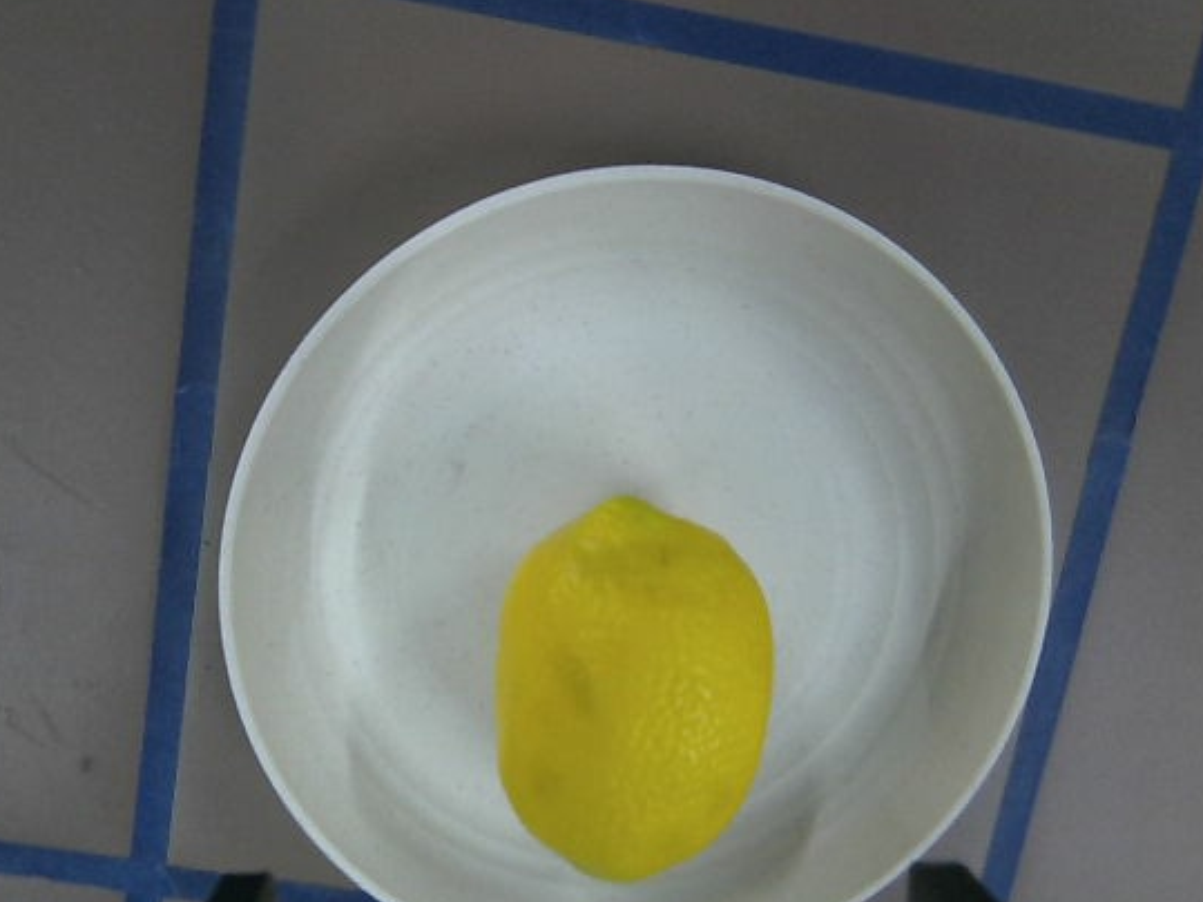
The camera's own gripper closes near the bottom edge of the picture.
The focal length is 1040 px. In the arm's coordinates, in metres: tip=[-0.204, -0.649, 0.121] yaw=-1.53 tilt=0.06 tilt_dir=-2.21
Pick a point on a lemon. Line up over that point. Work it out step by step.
Lemon: at (634, 628)
Going straight down, the gripper lands at: (554, 757)
Error right in the picture ≈ 0.016 m
Error up in the picture ≈ 0.027 m
Picture right, in the arm's axes = (cos(yaw), sin(yaw)) = (cos(-1.53), sin(-1.53)) = (0.041, -0.999)
Picture up, in the arm's axes = (-sin(yaw), cos(yaw)) = (0.999, 0.041)
Move = error right * picture right + error up * picture up = 0.016 * (0.041, -0.999) + 0.027 * (0.999, 0.041) = (0.028, -0.015) m
New position = tip + move = (-0.204, -0.649) + (0.028, -0.015) = (-0.176, -0.664) m
Length of the move = sqrt(0.028^2 + (-0.015)^2) = 0.032 m
Lined up before moving (within 0.02 m)? 0.032 >= 0.02, so no
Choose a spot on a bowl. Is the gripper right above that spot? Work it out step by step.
Bowl: at (695, 340)
Going straight down, the gripper lands at: (554, 757)
Error right in the picture ≈ 0.041 m
Error up in the picture ≈ 0.085 m
Picture right, in the arm's axes = (cos(yaw), sin(yaw)) = (cos(-1.53), sin(-1.53)) = (0.041, -0.999)
Picture up, in the arm's axes = (-sin(yaw), cos(yaw)) = (0.999, 0.041)
Move = error right * picture right + error up * picture up = 0.041 * (0.041, -0.999) + 0.085 * (0.999, 0.041) = (0.087, -0.037) m
New position = tip + move = (-0.204, -0.649) + (0.087, -0.037) = (-0.117, -0.686) m
Length of the move = sqrt(0.087^2 + (-0.037)^2) = 0.095 m
Lined up (within 0.02 m)? 0.095 >= 0.02, so no
